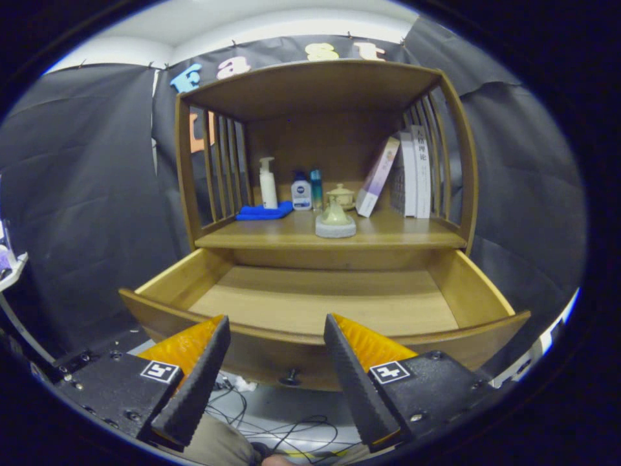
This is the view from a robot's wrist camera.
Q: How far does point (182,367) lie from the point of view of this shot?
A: approx. 6.2 cm
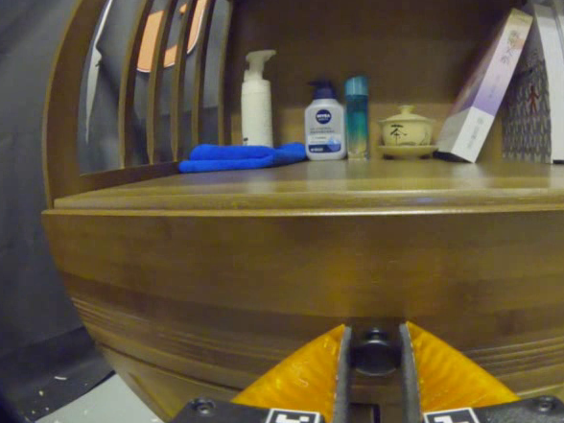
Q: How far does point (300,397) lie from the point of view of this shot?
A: approx. 8.9 cm
